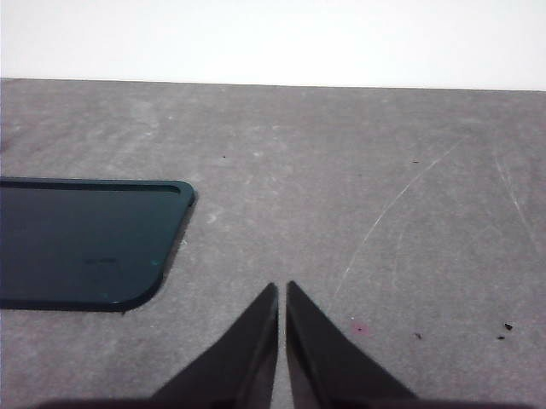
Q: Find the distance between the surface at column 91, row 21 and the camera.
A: approx. 64.2cm
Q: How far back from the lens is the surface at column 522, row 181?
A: approx. 41.8cm
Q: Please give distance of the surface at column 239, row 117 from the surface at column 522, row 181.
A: approx. 36.9cm
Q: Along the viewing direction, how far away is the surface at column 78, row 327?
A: approx. 25.2cm
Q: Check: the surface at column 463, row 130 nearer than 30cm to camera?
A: no
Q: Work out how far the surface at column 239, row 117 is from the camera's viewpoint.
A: approx. 56.5cm
